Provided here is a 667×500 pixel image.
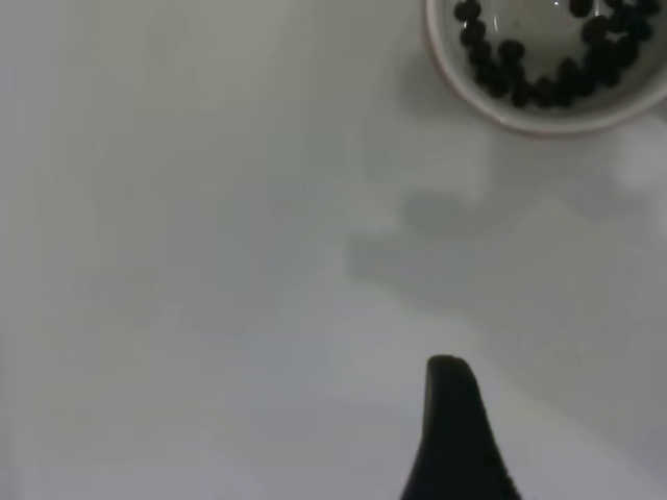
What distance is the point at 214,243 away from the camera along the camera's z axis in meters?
0.325

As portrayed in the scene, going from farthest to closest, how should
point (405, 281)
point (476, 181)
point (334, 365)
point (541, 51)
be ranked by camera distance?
point (334, 365) → point (405, 281) → point (476, 181) → point (541, 51)

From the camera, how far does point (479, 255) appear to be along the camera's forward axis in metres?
0.294

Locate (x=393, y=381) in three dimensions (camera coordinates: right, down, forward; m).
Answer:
(0.027, 0.063, 0.322)

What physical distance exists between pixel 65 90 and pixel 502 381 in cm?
25.9

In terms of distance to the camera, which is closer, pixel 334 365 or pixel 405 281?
pixel 405 281

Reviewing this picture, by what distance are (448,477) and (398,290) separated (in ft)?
0.729

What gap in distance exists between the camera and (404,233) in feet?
0.982

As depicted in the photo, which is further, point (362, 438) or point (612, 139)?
point (362, 438)

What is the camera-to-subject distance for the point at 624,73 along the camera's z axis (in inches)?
9.94

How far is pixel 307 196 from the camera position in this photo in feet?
1.002

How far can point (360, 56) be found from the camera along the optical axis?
0.282m

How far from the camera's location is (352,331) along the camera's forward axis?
1.050 ft

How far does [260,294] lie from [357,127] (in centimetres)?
9.9

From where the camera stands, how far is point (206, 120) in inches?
12.08

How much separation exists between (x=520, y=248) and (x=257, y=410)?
6.47 inches

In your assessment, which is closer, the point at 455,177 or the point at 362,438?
the point at 455,177

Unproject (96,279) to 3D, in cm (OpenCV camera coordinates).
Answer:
(-13.2, 1.2, 34.8)

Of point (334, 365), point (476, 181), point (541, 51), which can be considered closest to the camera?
point (541, 51)

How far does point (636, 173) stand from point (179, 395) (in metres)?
0.256

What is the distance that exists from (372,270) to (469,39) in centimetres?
11.2

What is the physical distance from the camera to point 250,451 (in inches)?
14.02

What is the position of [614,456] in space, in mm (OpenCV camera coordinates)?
(130, 95, 306)
